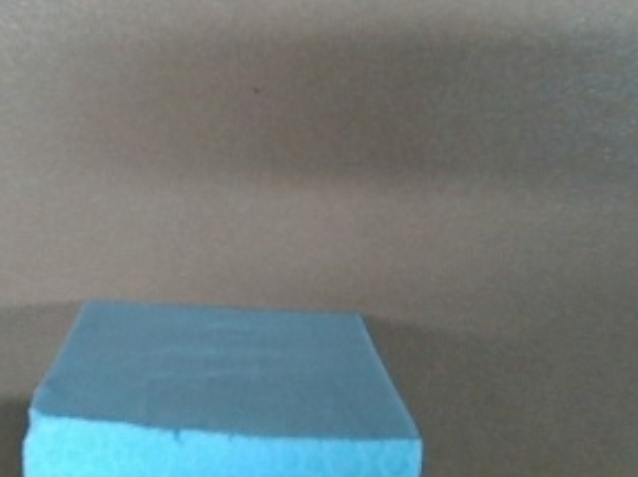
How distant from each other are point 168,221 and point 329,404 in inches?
2.27

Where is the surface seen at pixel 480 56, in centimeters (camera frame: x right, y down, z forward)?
(3.2, -3.7, 17.8)

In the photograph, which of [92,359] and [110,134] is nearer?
[92,359]

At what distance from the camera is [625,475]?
203 millimetres

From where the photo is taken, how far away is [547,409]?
0.197 metres

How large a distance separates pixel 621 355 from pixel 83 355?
116 millimetres

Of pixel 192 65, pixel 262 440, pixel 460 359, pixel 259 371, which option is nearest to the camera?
pixel 262 440

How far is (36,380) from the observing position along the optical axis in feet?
0.593

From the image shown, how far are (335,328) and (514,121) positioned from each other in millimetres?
56

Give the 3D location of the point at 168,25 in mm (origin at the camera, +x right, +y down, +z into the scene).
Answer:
(-30, -42, 168)

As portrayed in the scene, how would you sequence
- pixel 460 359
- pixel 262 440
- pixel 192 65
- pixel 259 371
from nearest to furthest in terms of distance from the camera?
pixel 262 440
pixel 259 371
pixel 192 65
pixel 460 359

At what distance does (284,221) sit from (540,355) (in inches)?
2.49

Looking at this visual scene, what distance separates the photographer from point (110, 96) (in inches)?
6.69

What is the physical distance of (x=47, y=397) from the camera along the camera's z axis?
0.127 m

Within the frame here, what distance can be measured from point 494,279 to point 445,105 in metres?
0.039

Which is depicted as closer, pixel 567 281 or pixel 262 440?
pixel 262 440

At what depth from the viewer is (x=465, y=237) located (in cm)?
18.6

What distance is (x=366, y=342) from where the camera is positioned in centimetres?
17.1

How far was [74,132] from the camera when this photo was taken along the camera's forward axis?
0.559ft

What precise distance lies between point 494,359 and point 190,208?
0.240 feet

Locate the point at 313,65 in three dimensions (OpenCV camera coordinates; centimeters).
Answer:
(-0.1, -3.5, 17.4)

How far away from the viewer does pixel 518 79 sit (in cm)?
18.0

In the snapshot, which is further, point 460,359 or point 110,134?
point 460,359
